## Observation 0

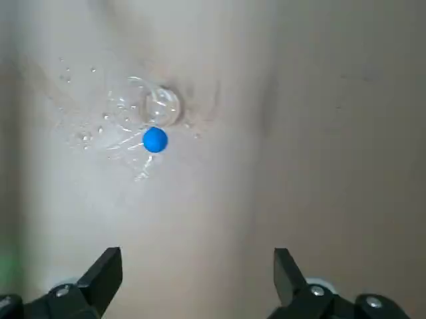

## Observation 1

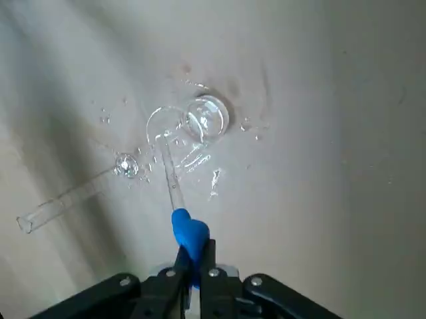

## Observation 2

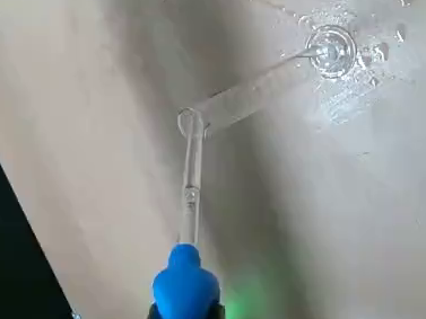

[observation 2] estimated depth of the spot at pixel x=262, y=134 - 62.5 cm
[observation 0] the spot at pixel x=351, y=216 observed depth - 48.9 cm
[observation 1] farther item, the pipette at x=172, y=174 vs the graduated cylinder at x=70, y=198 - the pipette
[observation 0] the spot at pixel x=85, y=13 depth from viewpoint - 56.2 cm
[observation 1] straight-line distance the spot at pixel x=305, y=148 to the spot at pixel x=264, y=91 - 11.5 cm
